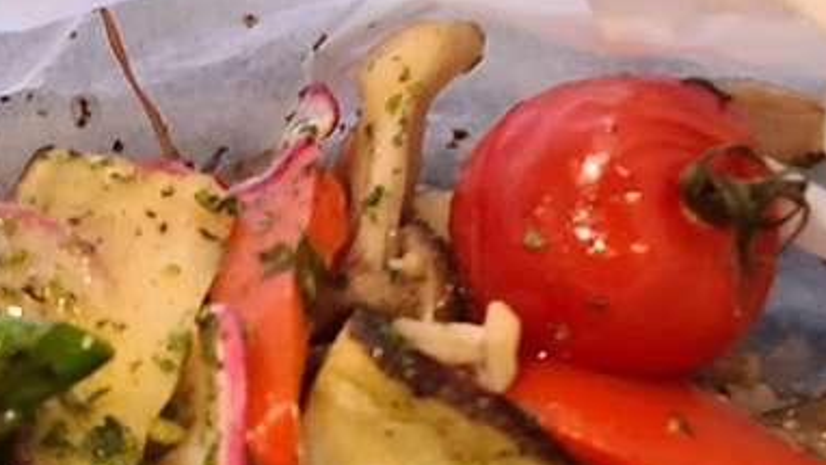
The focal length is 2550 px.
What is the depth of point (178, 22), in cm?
26.5
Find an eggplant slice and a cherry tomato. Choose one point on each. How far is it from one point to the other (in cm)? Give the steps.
Eggplant slice: pixel (435, 444), depth ≈ 23.1 cm
Cherry tomato: pixel (623, 223), depth ≈ 23.4 cm
Offset in the image plane ≈ 2.7 cm
Depth offset = 23.4 − 23.1 = 0.3 cm
Straight-line distance = √(offset in the image plane² + depth offset²) = √(2.7² + 0.3²) = 2.7 cm
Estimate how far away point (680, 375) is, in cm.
24.6
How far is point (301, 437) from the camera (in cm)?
23.2
